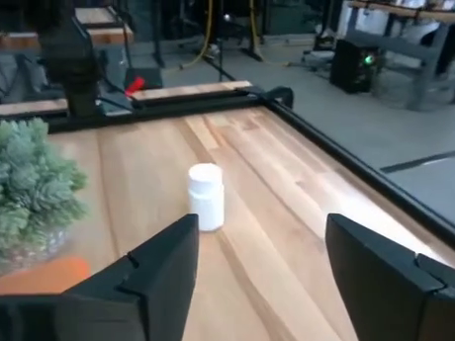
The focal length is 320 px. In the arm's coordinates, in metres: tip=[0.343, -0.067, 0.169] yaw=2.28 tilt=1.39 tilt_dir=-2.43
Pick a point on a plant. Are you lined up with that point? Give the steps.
Plant: pixel (2, 184)
Going straight down, the gripper lands: below the picture
Gap right in the picture ≈ -0.200 m
Gap up in the picture ≈ 0.131 m
Picture right, in the arm's axes = (cos(yaw), sin(yaw)) = (cos(2.28), sin(2.28)) = (-0.651, 0.759)
Picture up, in the arm's axes = (-sin(yaw), cos(yaw)) = (-0.759, -0.651)
Move = gap right × picture right + gap up × picture up = -0.200 × (-0.651, 0.759) + 0.131 × (-0.759, -0.651) = (0.031, -0.237) m
New position = tip + move = (0.343, -0.067) + (0.031, -0.237) = (0.374, -0.304) m
Length of the move = √(0.031² + (-0.237)²) = 0.239 m
Lined up (within 0.02 m)? 0.239 ≥ 0.02, so no
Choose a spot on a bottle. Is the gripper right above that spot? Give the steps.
Bottle: pixel (205, 172)
Going straight down, the gripper lands: below the picture
Gap right in the picture ≈ -0.050 m
Gap up in the picture ≈ 0.222 m
Picture right, in the arm's axes = (cos(yaw), sin(yaw)) = (cos(2.28), sin(2.28)) = (-0.651, 0.759)
Picture up, in the arm's axes = (-sin(yaw), cos(yaw)) = (-0.759, -0.651)
Move = gap right × picture right + gap up × picture up = -0.050 × (-0.651, 0.759) + 0.222 × (-0.759, -0.651) = (-0.136, -0.182) m
New position = tip + move = (0.343, -0.067) + (-0.136, -0.182) = (0.207, -0.249) m
Length of the move = √((-0.136)² + (-0.182)²) = 0.227 m
Lined up (within 0.02 m)? 0.227 ≥ 0.02, so no
